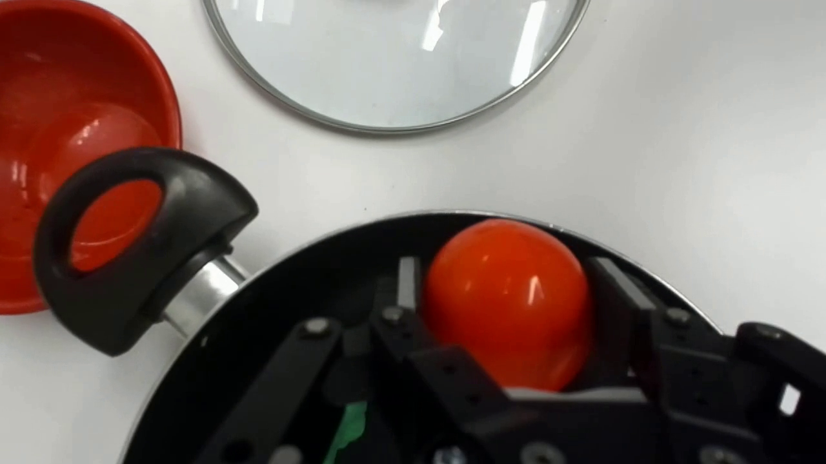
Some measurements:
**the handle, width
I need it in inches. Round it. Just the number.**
2

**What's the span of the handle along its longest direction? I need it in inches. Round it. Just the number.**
3

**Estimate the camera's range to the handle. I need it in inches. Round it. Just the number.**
7

